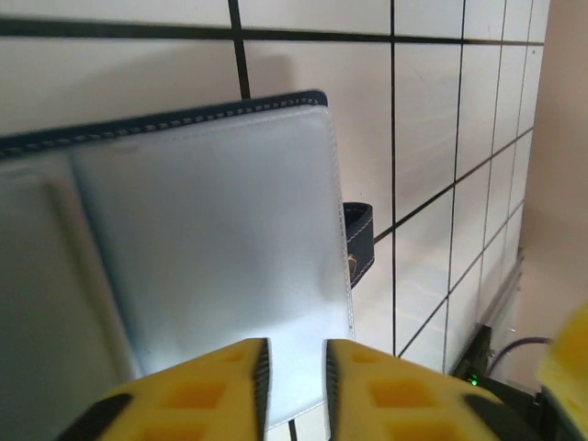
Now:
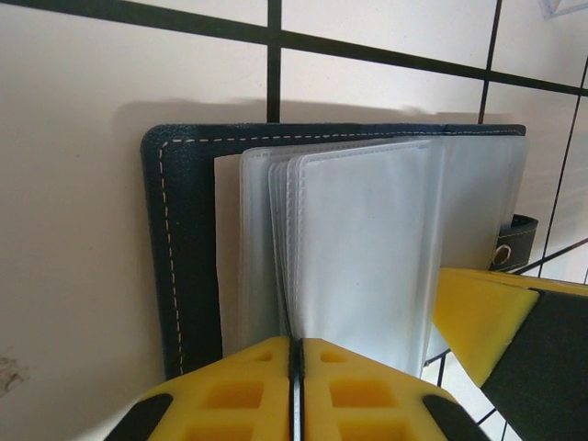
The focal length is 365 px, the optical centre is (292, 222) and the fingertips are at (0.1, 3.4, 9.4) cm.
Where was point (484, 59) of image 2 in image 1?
[224, 14]
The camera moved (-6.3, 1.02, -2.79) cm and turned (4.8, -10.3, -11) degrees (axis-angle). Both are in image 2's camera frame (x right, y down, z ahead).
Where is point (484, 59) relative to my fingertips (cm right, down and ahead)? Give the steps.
In image 1: (224, 14)
Lens distortion: small
With the camera's turn undone = (224, 14) rotated by (-4.8, 10.3, 11) degrees = (327, 52)
Shift in x = 327 - 484 = -157 px
Pixels from centre = 327 - 292 = 35 px
Depth = (focal length * move right - pixels from centre * move ahead) / shift = (365 * (-6.3) - 35 * (-2.79)) / (-157) = (-2299.5 - (-97.65)) / (-157) = -2201.85 / (-157) = 14.0 cm
Right of the camera ~ 7.5 cm
Down from the camera ~ -6.4 cm
Offset = (right, down, depth) - fingertips = (7.5, -6.4, 14.0) - (0.1, 3.4, 9.4) = (7.4, -9.8, 4.6) cm
If I closed now, would that point be between the fingertips? no
